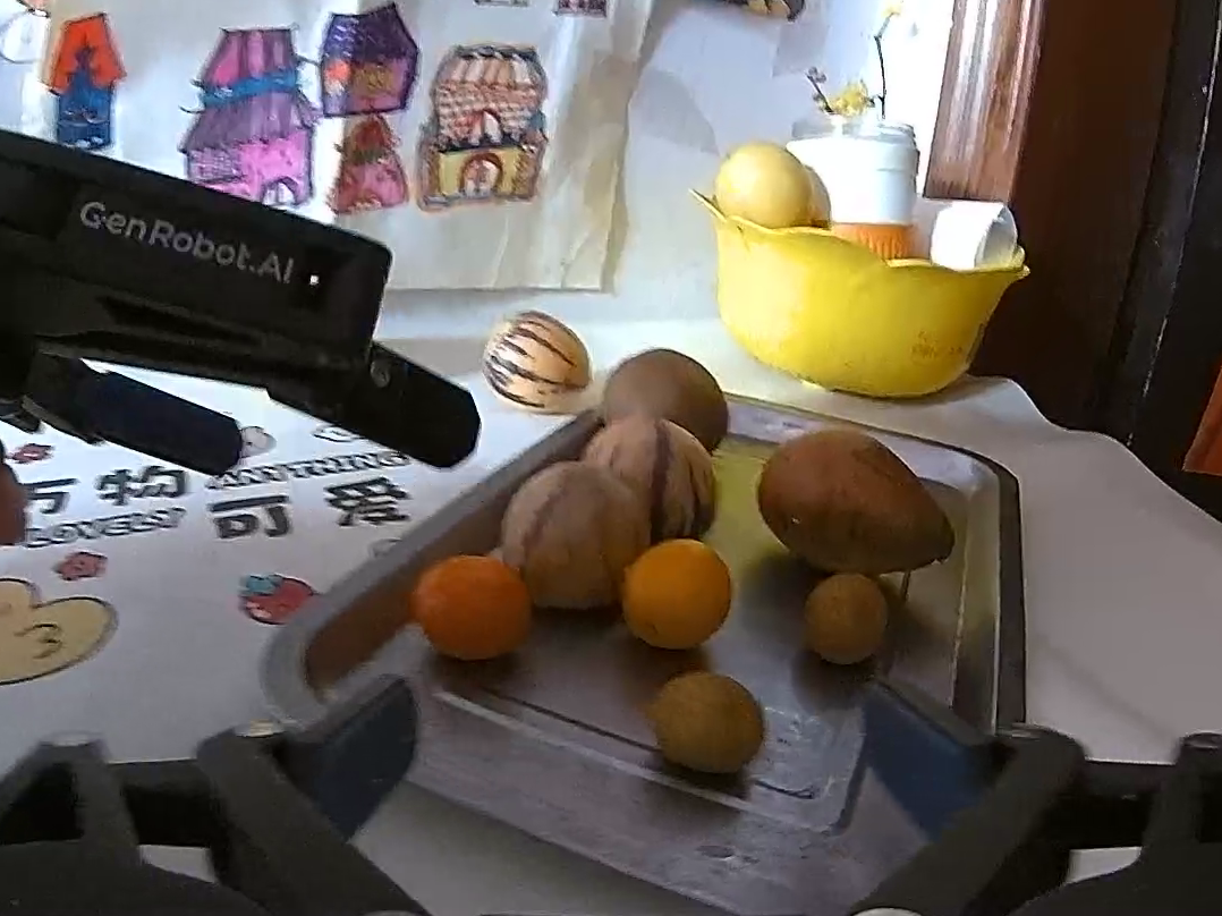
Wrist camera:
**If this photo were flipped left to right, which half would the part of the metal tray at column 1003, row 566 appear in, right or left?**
left

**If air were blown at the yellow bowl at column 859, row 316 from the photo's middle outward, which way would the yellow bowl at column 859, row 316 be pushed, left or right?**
right

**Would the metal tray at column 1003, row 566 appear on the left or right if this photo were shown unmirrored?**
right

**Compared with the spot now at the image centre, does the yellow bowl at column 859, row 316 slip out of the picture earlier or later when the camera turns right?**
later

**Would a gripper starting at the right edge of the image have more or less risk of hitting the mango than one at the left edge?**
more

